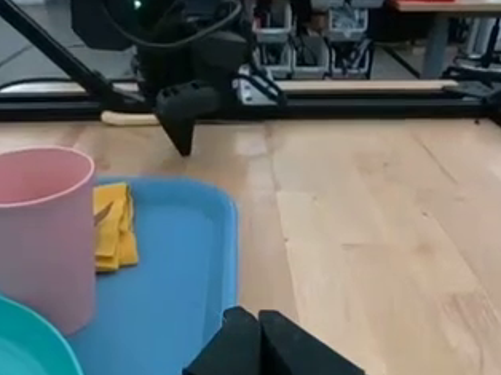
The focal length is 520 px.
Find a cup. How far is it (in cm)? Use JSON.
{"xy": [43, 177], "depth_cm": 35.4}
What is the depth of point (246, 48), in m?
0.557
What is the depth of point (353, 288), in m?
0.394
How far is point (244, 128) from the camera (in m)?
0.679
